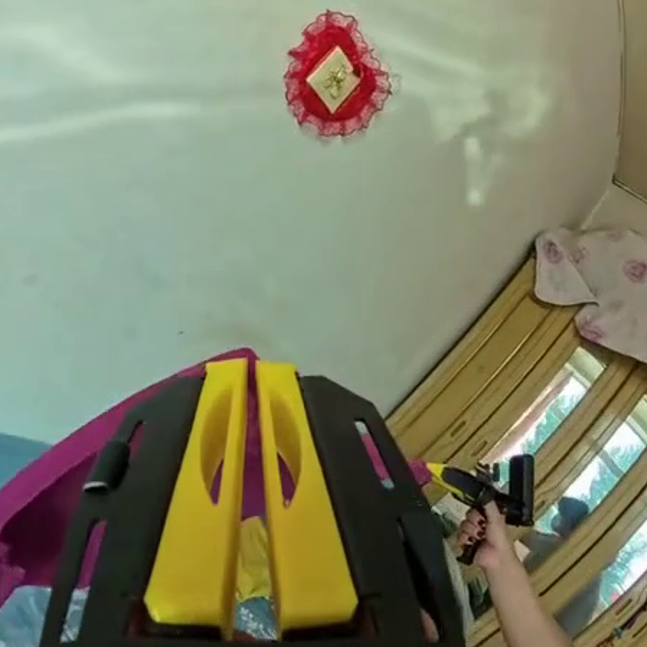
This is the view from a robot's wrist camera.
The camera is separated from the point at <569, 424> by 2204 mm.
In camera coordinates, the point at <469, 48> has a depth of 1321 mm.
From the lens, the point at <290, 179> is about 1179 mm away.
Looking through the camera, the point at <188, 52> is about 791 mm away.
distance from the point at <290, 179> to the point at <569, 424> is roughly 2142 mm
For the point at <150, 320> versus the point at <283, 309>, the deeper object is the point at <283, 309>.
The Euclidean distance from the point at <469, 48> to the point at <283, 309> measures 1228 mm.
